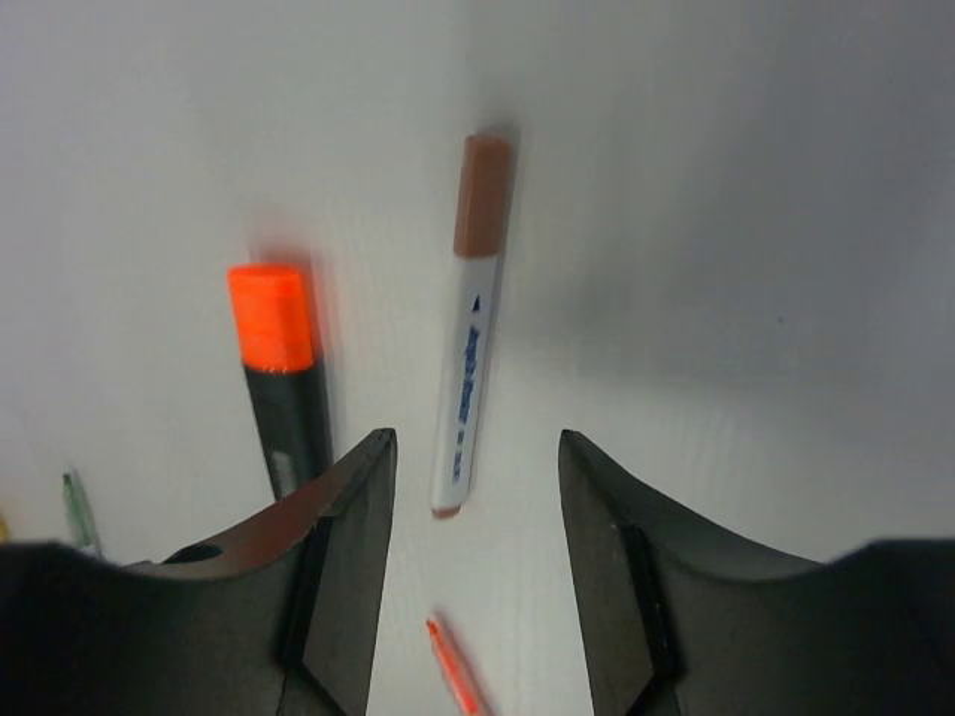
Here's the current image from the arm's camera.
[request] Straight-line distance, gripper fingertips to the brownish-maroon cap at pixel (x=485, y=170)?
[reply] Close to 6.8 cm.
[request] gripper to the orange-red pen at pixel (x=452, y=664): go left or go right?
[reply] Easy: left.
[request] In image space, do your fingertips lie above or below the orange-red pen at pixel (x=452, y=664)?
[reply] The fingertips appear above the orange-red pen at pixel (x=452, y=664) in the picture.
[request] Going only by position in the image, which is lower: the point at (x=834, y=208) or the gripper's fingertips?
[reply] The gripper's fingertips are lower in the image.
